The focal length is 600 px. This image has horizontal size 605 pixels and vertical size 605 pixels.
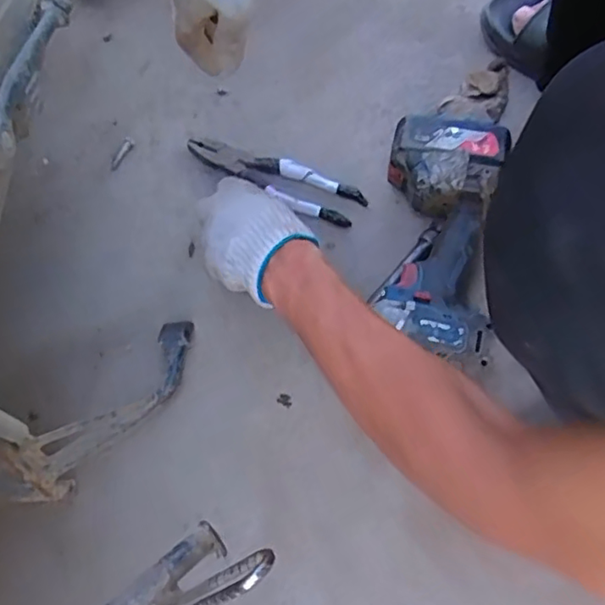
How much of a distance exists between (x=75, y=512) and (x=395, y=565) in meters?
0.295

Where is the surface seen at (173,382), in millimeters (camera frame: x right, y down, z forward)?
(-122, 75, 569)

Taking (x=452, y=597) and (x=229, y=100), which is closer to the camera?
(x=452, y=597)

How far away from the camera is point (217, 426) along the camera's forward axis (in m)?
0.584

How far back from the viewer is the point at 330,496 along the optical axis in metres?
0.560

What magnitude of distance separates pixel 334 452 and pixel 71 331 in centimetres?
28.8

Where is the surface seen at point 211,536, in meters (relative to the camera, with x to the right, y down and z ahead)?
(-0.063, 0.161, 0.417)

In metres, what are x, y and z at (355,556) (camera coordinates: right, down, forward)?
(0.048, 0.229, 0.546)

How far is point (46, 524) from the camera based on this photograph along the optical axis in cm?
54.6

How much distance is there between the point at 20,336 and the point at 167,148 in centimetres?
25.5

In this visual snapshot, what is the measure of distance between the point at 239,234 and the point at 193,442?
0.206 meters

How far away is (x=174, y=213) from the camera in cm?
64.9

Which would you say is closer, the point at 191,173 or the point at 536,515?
the point at 536,515

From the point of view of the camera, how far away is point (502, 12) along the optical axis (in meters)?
0.693

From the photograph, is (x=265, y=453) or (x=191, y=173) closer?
(x=265, y=453)

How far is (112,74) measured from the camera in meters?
0.705

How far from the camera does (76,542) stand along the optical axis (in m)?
0.549

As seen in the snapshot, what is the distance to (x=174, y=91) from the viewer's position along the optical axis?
703mm

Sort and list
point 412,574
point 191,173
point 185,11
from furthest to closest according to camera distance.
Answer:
point 191,173 > point 412,574 > point 185,11

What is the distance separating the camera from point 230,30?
1.635 feet

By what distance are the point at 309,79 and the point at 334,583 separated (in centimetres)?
53.8

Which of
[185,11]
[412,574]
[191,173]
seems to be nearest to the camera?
[185,11]

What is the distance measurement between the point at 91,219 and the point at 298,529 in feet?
1.255
